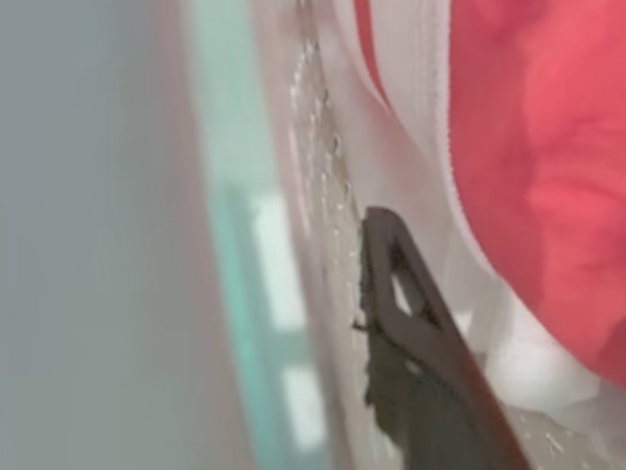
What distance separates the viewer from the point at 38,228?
0.746 feet

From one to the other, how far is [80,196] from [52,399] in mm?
73

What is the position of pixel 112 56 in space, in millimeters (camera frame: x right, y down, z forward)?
(-62, -55, 209)

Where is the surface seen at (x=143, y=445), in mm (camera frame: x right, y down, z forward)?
(-59, 72, 252)

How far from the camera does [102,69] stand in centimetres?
21.0

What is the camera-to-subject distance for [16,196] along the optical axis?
224 millimetres

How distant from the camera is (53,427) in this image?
0.250 metres

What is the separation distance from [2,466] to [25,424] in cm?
1.9

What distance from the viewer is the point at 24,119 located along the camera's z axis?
21.6cm

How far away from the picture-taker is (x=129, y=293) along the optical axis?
9.20 inches

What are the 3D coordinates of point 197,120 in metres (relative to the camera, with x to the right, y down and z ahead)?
(-0.036, -0.036, 0.215)

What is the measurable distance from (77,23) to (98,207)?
0.193 ft

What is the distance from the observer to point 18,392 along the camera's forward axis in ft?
0.806

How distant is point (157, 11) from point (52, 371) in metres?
0.127

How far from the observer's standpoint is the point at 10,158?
0.722 ft

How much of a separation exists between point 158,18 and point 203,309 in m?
0.096

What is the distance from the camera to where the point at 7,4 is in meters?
0.204
